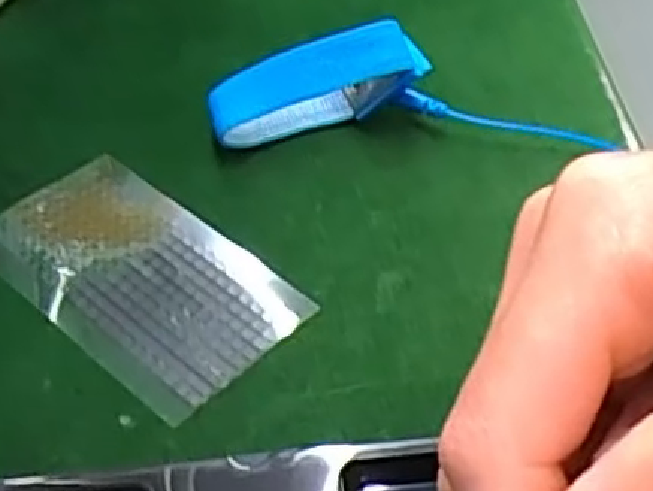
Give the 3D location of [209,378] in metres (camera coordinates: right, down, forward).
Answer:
(-0.034, 0.039, 0.292)

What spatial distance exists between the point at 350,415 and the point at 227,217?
9.0cm

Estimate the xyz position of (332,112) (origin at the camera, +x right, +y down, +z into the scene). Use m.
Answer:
(0.002, -0.049, 0.368)

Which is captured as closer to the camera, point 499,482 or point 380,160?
point 499,482

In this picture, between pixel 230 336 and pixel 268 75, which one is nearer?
pixel 230 336

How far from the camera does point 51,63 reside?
1.307 feet

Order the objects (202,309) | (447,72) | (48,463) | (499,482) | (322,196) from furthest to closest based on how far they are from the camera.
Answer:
(447,72)
(322,196)
(202,309)
(48,463)
(499,482)

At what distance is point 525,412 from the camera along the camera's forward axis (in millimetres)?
145

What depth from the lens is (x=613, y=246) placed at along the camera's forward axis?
147mm

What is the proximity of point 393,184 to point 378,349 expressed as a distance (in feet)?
0.239

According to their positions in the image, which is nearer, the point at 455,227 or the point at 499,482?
the point at 499,482

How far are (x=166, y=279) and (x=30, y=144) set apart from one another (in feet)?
0.291

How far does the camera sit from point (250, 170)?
1.159ft

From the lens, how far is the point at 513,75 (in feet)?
1.252

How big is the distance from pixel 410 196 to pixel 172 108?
9.8cm

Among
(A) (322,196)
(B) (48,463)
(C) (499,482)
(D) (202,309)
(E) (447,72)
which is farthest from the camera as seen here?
(E) (447,72)

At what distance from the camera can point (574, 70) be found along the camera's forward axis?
384 mm

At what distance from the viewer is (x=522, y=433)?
0.474ft

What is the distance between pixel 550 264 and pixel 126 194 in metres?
0.220

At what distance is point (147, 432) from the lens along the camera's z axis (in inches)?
11.13

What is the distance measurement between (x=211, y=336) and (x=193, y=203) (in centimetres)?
5.9

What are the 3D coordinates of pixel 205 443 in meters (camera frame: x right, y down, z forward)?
(-0.034, 0.056, 0.278)

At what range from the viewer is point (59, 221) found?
33.5cm
